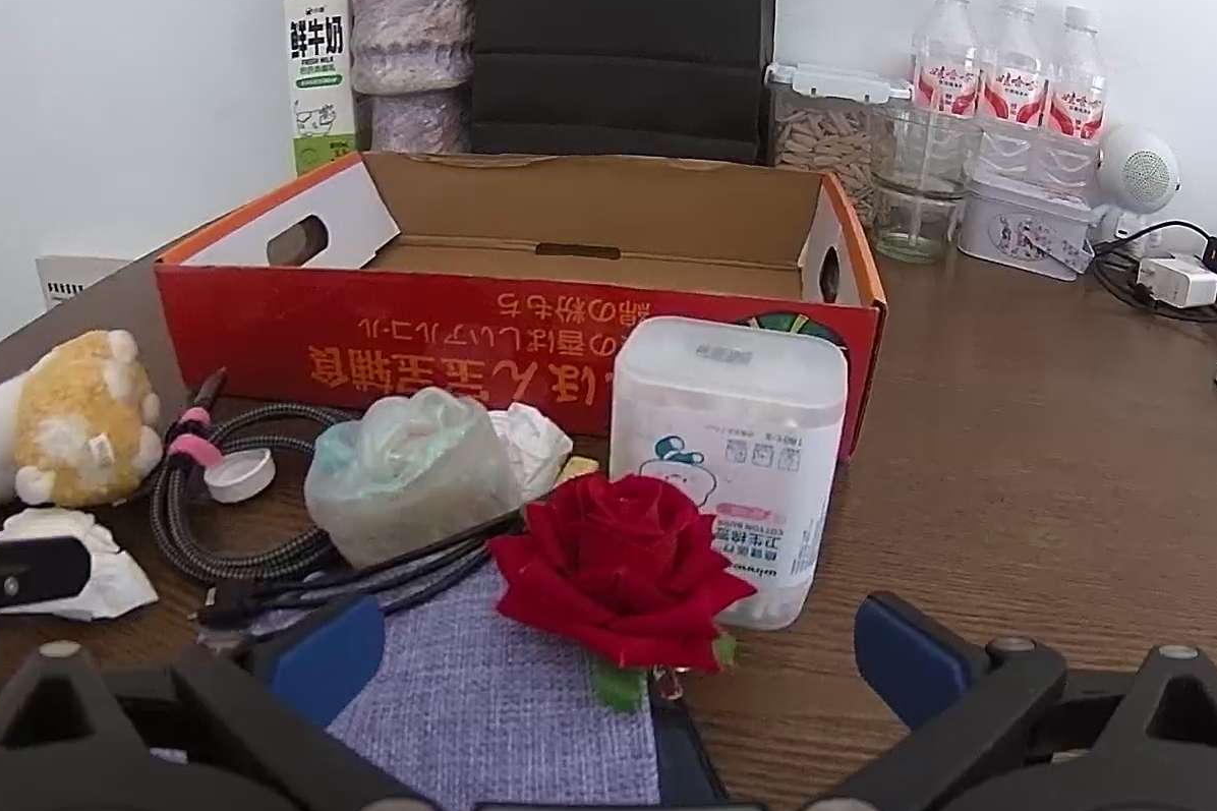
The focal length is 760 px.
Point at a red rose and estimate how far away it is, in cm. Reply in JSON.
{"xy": [613, 567], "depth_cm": 16.5}
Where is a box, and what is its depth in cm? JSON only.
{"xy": [387, 274], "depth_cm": 28.8}
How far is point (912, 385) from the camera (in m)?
0.368
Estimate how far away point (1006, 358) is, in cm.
40.2
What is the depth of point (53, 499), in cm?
21.4
